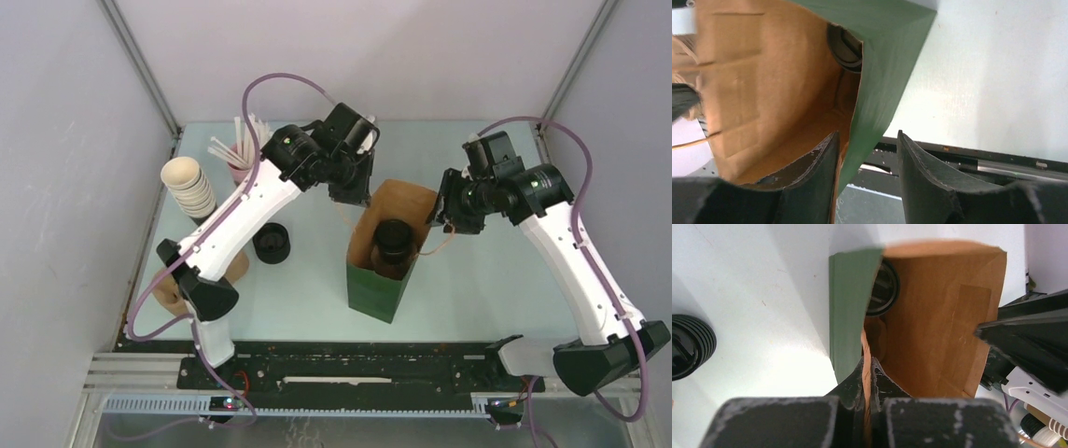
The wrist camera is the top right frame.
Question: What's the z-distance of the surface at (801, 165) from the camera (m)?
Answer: The depth is 0.089 m.

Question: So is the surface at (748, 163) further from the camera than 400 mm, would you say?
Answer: No

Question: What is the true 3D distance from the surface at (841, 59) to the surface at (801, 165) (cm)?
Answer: It comes to 19.3 cm.

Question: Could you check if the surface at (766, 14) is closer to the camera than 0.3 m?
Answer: Yes

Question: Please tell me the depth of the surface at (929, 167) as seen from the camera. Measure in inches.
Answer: About 3.4 in.

